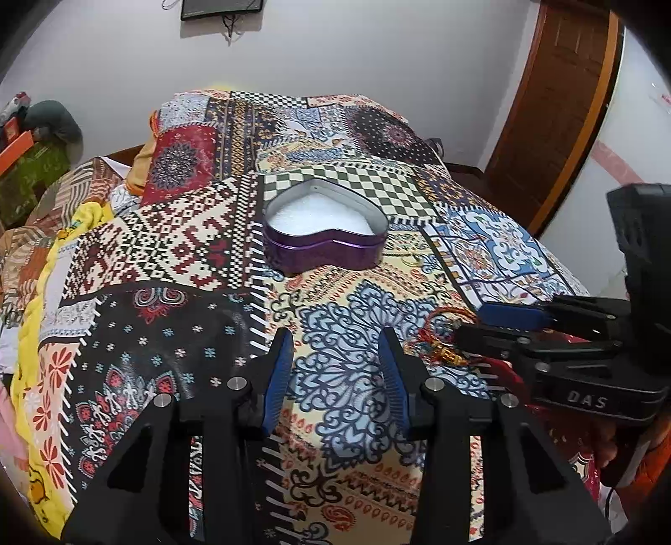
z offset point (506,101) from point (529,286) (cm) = 117.0
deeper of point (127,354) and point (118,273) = point (118,273)
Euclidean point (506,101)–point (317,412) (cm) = 236.5
